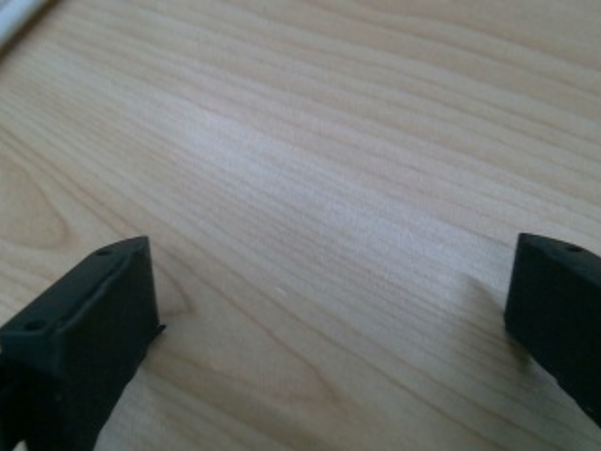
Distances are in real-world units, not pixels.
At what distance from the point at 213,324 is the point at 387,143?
7.1 centimetres

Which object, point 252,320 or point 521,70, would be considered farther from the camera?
point 521,70

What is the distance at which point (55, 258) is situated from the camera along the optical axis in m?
0.10

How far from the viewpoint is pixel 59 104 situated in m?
0.13

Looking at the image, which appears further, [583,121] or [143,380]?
[583,121]

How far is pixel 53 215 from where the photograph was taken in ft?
0.36

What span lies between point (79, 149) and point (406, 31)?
0.11m

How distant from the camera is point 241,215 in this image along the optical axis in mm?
111

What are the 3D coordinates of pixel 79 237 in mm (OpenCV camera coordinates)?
(-59, 3, 107)

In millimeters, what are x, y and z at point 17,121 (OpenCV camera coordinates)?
(-87, -32, 124)

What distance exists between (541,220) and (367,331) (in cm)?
5.8

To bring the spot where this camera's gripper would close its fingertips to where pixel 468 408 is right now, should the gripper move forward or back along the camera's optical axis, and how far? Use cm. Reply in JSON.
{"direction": "back", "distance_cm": 2.2}

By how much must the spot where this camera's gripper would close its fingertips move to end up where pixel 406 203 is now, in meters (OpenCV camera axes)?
(0.022, -0.012, 0.000)

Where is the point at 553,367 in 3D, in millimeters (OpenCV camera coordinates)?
(46, 26, 75)

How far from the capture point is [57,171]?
0.381 feet

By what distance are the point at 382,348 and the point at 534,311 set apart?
0.110ft

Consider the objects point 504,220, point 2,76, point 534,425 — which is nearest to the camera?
point 534,425

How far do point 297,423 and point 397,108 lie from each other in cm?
9.4

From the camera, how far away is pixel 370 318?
9.9 centimetres

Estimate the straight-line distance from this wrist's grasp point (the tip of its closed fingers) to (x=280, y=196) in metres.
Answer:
0.02

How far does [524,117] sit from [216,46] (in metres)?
0.10

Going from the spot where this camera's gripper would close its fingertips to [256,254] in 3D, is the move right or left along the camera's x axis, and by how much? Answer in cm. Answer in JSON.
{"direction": "left", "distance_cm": 1.8}

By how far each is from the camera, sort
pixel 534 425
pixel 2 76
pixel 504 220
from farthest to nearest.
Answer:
pixel 2 76 > pixel 504 220 > pixel 534 425

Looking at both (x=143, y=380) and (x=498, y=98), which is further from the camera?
(x=498, y=98)

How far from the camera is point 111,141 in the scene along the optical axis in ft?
0.40

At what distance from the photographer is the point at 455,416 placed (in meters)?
0.09

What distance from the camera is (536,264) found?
7.8cm
